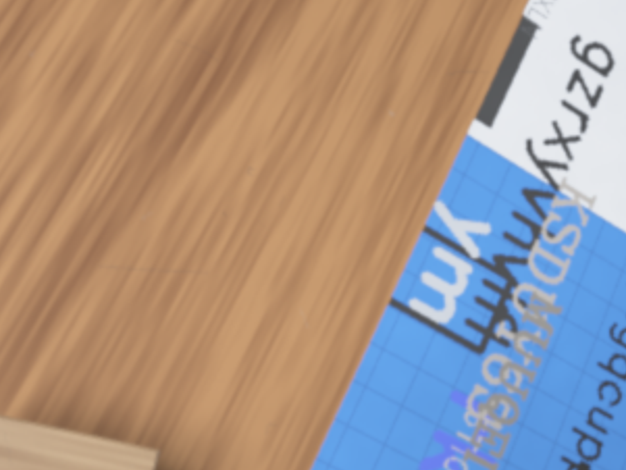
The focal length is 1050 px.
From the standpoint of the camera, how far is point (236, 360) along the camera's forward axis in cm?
29.9

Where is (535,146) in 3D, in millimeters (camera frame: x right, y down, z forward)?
(73, -29, 342)

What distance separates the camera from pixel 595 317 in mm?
334

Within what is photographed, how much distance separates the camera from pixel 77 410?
0.28m

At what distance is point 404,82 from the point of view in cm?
33.4

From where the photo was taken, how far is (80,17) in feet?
1.02

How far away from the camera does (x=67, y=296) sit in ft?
0.96

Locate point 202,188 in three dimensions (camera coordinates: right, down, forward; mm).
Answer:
(-31, -13, 308)

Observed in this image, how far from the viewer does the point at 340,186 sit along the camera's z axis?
1.049ft

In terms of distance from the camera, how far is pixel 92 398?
28.7 centimetres

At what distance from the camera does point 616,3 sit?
364 mm

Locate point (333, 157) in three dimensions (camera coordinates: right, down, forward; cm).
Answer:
(0.7, -2.4, 32.1)
